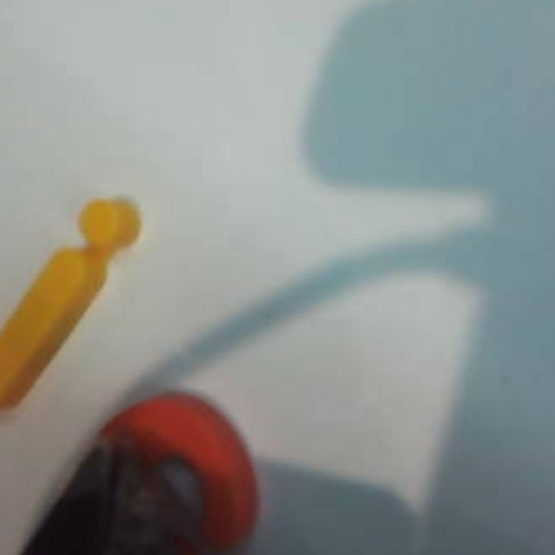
horizontal and vertical gripper correction for the yellow letter located at [37, 312]	left: 0.5 in / up: 0.2 in
the yellow letter located at [37, 312] along-axis distance ahead of gripper	0.9 in
